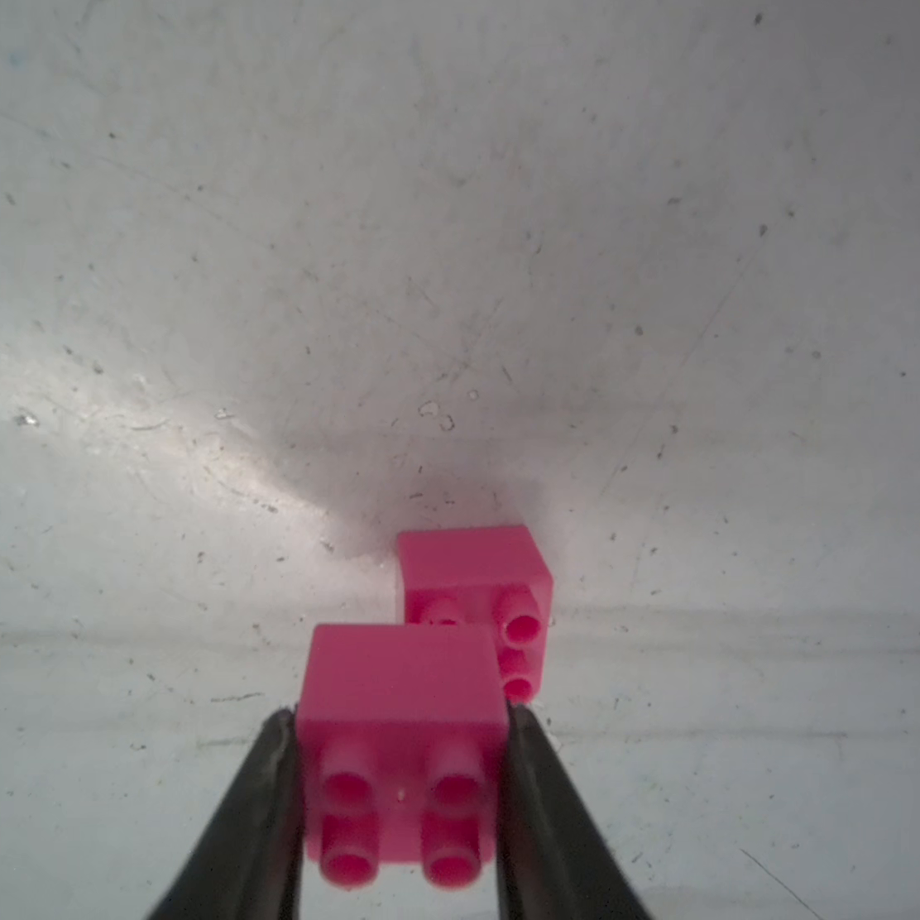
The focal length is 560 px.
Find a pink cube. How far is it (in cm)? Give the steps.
Position in the image: (400, 707)
Opposite edges: (302, 756), (501, 756)
Size in pixels = 501 - 302 = 199 px
Actual size ~ 2.9 cm
Depth = focal length * actual size / size in pixels = 560 * 2.9 / 199 = 8.2 cm
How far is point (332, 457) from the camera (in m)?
0.122
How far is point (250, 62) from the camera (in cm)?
9.3
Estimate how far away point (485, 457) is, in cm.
12.6
